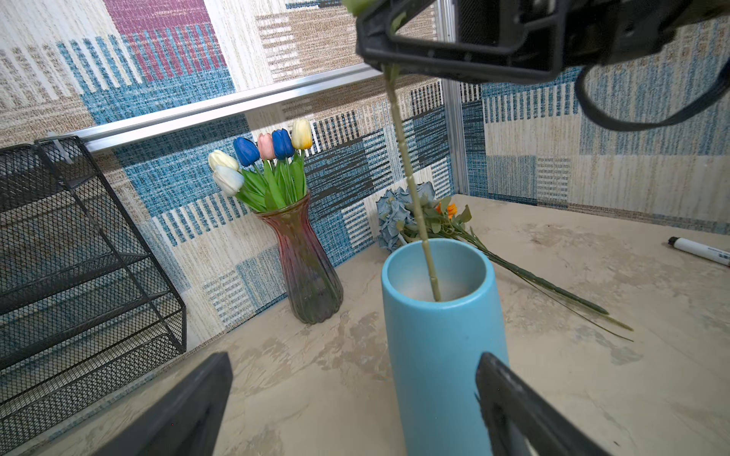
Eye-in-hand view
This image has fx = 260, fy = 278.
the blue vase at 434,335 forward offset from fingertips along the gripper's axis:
3.9 centimetres
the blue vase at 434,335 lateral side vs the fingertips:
right
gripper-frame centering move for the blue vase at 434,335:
right 4.6 centimetres / down 3.1 centimetres
